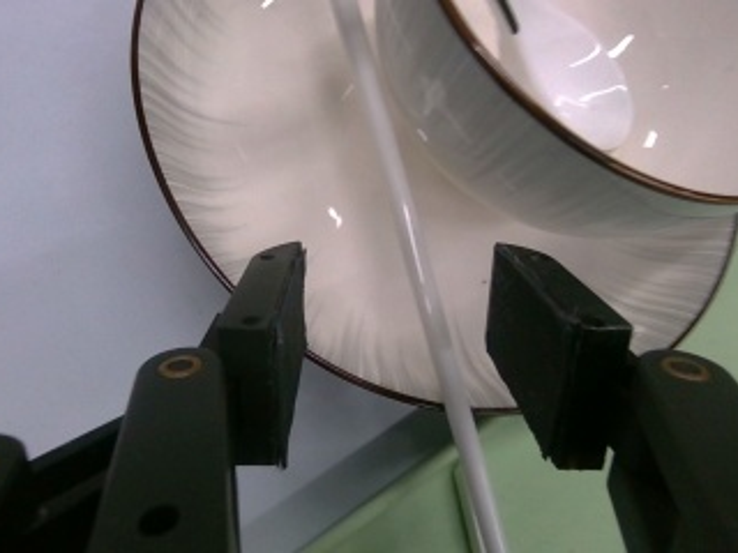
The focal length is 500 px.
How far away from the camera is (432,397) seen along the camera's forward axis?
4.66 inches

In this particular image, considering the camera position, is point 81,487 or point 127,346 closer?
point 81,487

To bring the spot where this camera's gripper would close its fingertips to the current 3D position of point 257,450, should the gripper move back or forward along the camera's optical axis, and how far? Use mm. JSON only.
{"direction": "back", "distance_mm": 36}

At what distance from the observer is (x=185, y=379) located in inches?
2.61

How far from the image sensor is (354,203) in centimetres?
15.0

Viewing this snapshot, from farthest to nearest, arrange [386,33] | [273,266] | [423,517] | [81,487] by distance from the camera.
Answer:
[423,517]
[386,33]
[273,266]
[81,487]

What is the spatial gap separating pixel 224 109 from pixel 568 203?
0.315 ft

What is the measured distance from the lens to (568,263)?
0.159m

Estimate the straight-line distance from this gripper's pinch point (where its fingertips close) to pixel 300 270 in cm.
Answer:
2.4

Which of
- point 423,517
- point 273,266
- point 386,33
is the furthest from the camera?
point 423,517

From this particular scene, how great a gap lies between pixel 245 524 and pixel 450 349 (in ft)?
0.229

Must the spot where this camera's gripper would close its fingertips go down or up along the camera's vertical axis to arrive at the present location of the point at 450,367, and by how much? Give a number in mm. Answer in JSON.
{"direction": "down", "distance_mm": 21}

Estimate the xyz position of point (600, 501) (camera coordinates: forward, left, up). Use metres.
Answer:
(0.153, -0.070, -0.068)

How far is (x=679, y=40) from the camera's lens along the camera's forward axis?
14.5cm

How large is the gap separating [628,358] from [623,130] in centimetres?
10.2

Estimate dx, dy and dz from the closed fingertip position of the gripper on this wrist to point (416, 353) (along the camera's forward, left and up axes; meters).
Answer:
(0.020, -0.007, -0.018)

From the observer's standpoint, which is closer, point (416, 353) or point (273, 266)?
point (273, 266)

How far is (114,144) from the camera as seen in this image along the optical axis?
0.461 feet

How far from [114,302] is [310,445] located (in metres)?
0.065

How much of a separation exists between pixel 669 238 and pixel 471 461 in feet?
0.301

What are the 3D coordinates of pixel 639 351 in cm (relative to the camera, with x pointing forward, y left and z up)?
(13.7, -7.3, -2.0)

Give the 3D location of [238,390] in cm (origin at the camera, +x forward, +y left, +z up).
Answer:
(7.3, 1.9, -1.7)

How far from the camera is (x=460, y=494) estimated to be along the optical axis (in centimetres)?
14.1

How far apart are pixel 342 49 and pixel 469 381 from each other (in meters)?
0.109

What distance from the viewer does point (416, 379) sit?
0.123m

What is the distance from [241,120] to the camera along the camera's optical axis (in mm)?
143

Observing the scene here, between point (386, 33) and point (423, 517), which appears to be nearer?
point (386, 33)
